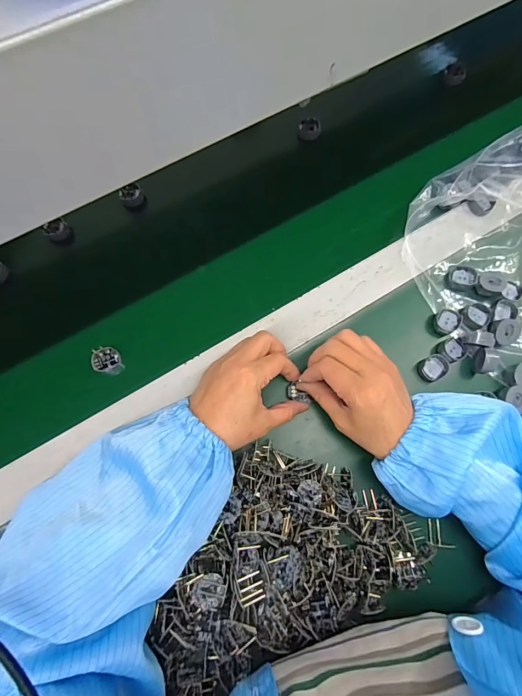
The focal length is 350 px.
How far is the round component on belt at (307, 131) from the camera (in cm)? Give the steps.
Edge pixels: (309, 117), (309, 142)
True span ≈ 3.3 cm
Span in the image = 142 - 117 = 25 px
Distance = focal length · true span / span in the image = 350 · 3.3 / 25 = 46.2 cm
